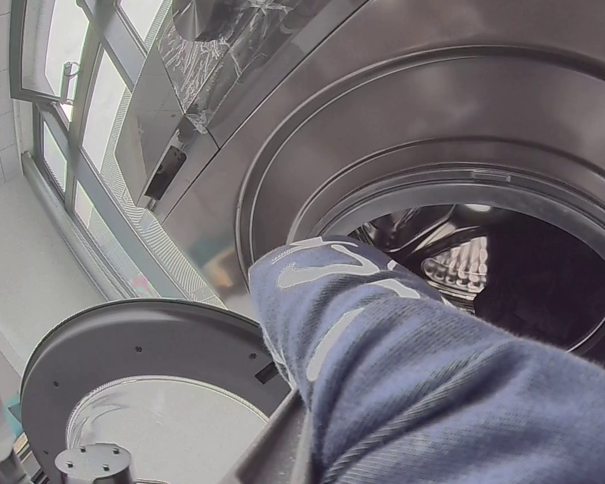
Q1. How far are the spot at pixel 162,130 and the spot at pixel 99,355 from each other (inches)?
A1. 10.0

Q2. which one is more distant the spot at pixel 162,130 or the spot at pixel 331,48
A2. spot at pixel 162,130

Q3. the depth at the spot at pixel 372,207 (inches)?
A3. 7.8

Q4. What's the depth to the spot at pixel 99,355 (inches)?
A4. 11.7

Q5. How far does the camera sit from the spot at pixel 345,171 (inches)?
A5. 7.8

